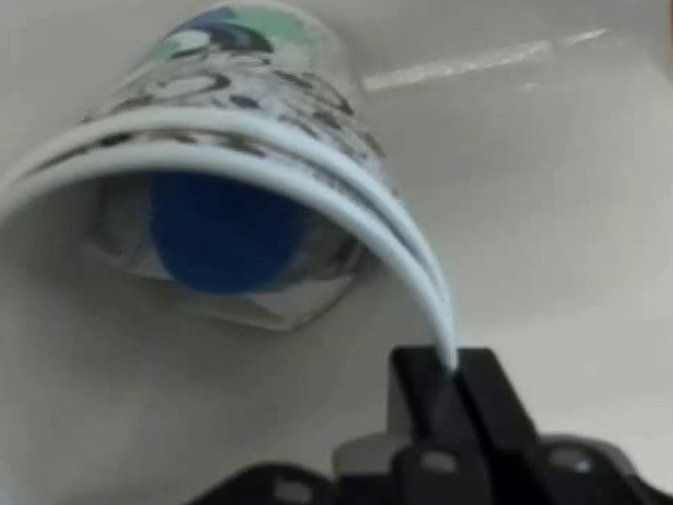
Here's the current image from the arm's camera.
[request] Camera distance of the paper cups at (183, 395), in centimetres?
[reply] 23.2 centimetres
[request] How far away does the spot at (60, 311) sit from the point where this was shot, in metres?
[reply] 0.218 metres
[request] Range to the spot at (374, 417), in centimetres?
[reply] 21.0 centimetres
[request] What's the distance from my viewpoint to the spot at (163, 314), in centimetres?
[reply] 24.9 centimetres
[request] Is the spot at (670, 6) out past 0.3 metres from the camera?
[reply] no
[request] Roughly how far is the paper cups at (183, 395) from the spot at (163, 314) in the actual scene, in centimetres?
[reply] 2.5 centimetres
